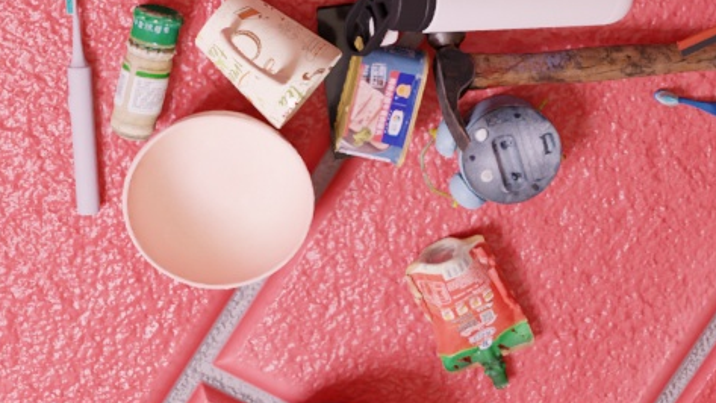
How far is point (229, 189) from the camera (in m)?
1.113
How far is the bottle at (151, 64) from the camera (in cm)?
113.5
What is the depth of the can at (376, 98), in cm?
115.5
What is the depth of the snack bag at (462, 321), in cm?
124.2
